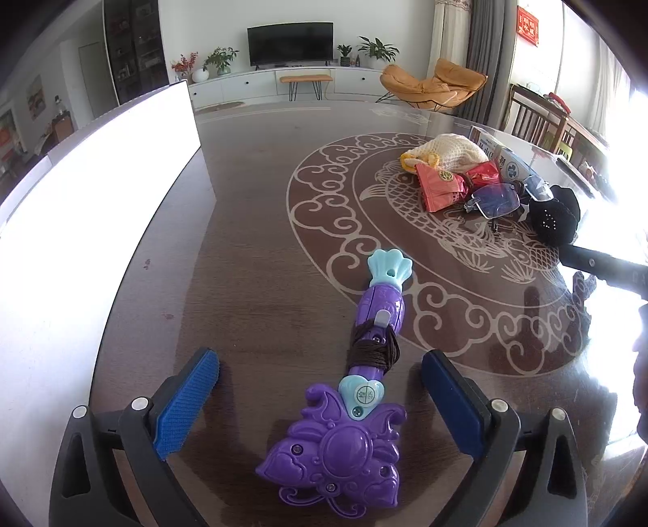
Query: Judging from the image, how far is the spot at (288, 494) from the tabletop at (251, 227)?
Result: 15.3 cm
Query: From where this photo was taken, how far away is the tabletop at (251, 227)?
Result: 16.2 cm
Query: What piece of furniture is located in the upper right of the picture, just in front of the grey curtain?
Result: It is a tan lounge chair.
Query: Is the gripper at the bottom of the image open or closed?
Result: It is open.
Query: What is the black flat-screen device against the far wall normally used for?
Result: Watching television programmes
